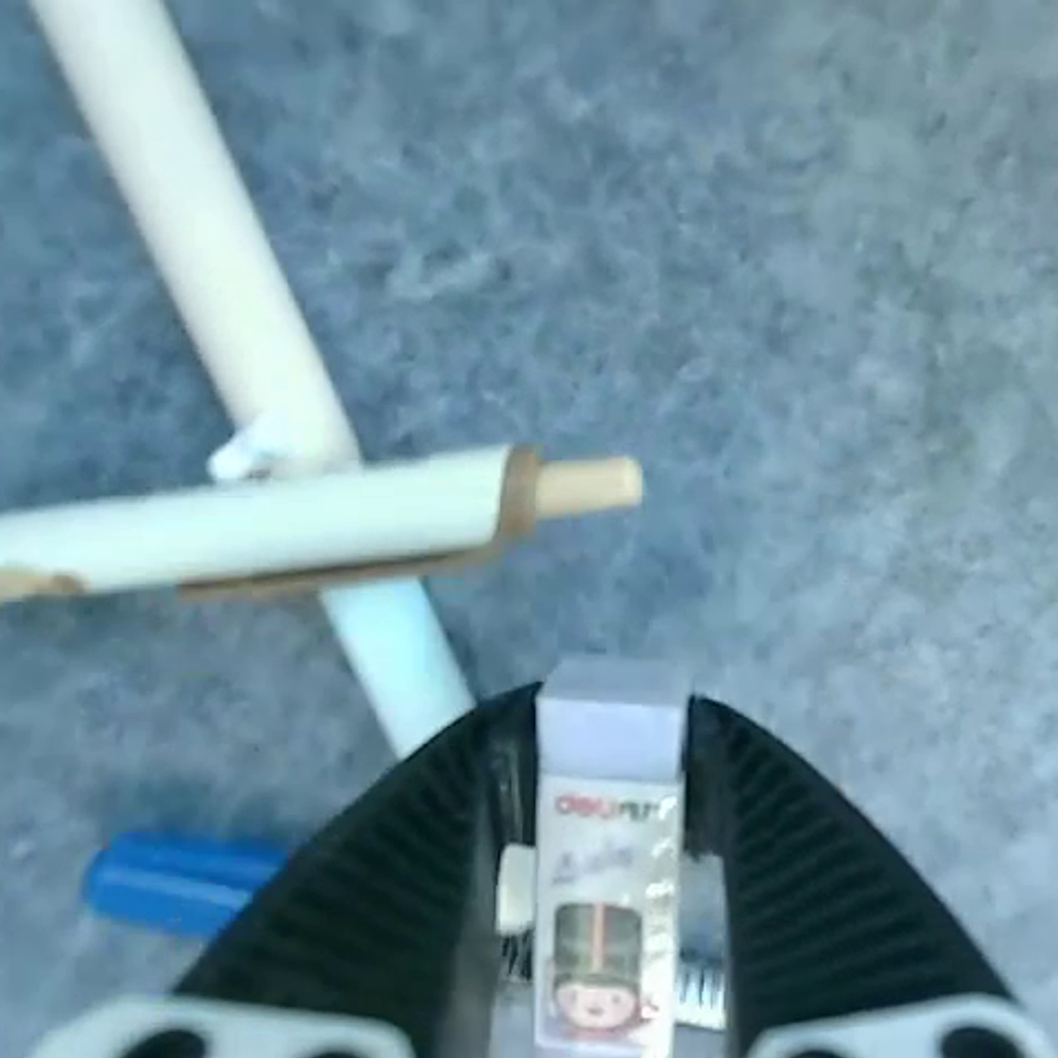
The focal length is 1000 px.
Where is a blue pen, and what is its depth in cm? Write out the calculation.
Position in the image: (167, 879)
Endpoints: (181, 934), (186, 834)
Size in the image = √((186 - 181)² + (934 - 834)²) = 100 px
Actual size ≈ 1.3 cm
Depth = focal length · actual size / size in the image = 1000 · 1.3 / 100 = 13.0 cm
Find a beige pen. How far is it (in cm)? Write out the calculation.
Position in the image: (246, 534)
Endpoints: (280, 482), (293, 585)
Size in the image = √((293 - 280)² + (585 - 482)²) = 104 px
Actual size ≈ 1.2 cm
Depth = focal length · actual size / size in the image = 1000 · 1.2 / 104 = 11.5 cm
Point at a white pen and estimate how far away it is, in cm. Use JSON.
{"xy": [202, 222], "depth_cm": 11.0}
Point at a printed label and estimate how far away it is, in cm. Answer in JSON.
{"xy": [603, 888], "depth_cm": 11.8}
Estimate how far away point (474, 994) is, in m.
0.09
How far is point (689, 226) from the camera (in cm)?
11.9
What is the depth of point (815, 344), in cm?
12.4
